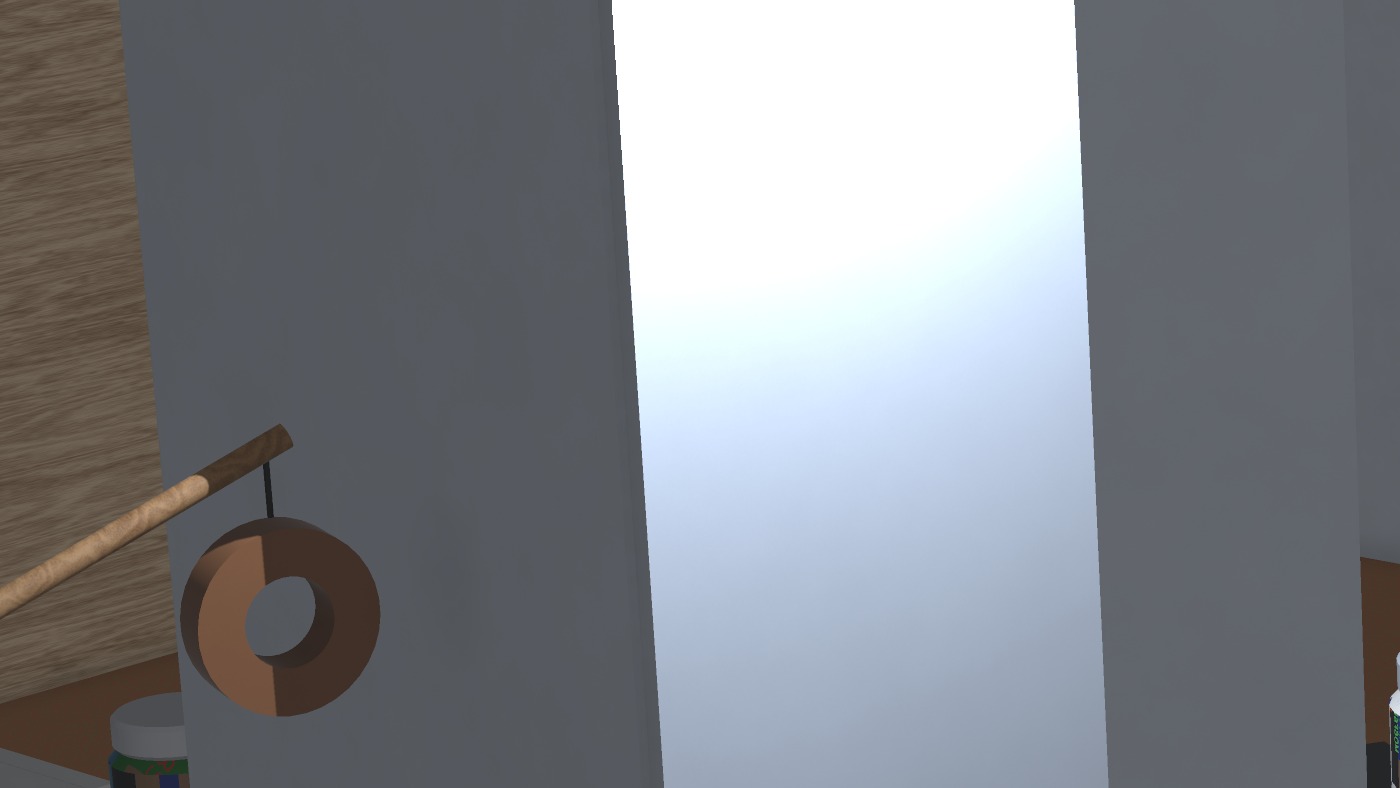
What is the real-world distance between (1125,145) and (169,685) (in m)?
3.333

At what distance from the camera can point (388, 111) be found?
1.558 metres

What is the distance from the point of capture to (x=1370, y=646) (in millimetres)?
4965

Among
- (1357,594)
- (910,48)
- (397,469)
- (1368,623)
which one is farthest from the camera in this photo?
(1368,623)

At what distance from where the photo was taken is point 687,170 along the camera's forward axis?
1.455m

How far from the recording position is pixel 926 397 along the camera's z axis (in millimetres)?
1521

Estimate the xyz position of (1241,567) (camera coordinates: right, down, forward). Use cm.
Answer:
(23.1, 7.4, 194.5)

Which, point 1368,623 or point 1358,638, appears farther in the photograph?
point 1368,623

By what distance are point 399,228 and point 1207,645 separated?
525 mm

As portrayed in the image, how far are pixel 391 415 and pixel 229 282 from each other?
12.1cm

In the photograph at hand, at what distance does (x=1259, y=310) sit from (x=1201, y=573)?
0.378 ft

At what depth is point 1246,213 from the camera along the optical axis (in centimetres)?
191.2

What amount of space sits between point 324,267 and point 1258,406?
48.8 centimetres

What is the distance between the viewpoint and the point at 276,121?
1629mm

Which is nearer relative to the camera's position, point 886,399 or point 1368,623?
point 886,399

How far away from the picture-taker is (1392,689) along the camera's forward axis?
4805 mm

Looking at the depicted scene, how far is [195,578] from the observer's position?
153.7cm

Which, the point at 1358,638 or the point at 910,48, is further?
the point at 1358,638

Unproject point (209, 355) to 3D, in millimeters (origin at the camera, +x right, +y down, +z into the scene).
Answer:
(-184, -14, 1709)

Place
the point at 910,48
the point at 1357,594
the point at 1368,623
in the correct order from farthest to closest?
the point at 1368,623 → the point at 1357,594 → the point at 910,48

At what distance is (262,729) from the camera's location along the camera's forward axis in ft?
5.664

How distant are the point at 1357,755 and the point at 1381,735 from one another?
8.906 feet

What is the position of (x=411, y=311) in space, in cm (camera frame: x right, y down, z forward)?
(-9.9, -2.8, 156.9)
